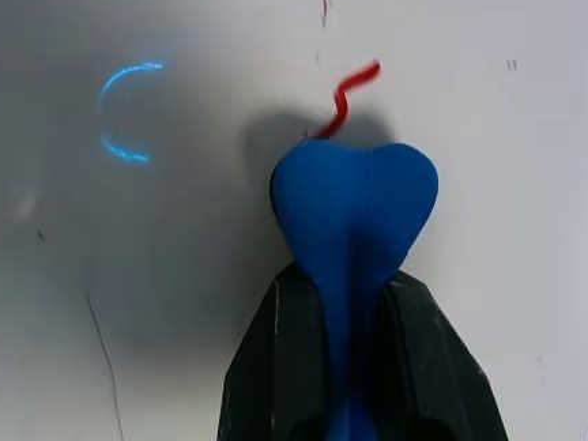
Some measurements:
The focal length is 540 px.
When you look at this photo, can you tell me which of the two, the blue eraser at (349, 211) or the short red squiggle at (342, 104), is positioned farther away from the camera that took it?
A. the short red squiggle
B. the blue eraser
A
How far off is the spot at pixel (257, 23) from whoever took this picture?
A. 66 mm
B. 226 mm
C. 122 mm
C
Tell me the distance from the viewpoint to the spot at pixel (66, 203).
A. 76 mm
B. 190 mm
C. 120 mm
C
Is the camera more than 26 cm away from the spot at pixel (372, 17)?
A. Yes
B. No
B
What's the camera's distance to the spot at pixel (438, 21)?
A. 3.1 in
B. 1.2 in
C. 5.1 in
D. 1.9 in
C
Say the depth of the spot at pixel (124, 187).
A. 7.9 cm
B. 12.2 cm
B
